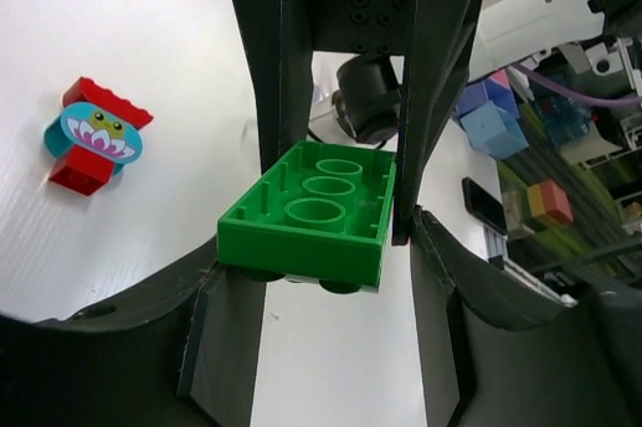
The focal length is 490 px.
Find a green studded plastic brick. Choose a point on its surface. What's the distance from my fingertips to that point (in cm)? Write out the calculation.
Where the fingertips would meet: pixel (340, 219), depth: about 14.9 cm
Green studded plastic brick: pixel (312, 221), depth: about 9.7 cm
Forward = object depth - fingertip depth = 9.7 - 14.9 = -5.2 cm
Right of the fingertips: about -0.3 cm
Down from the fingertips: about -0.6 cm
Distance = sqrt(forward^2 + right^2 + down^2) = sqrt((-5.2)^2 + (-0.3)^2 + (-0.6)^2) = 5.2 cm
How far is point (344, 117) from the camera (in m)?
0.52
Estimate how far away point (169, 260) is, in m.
0.41
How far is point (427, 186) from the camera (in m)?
0.81
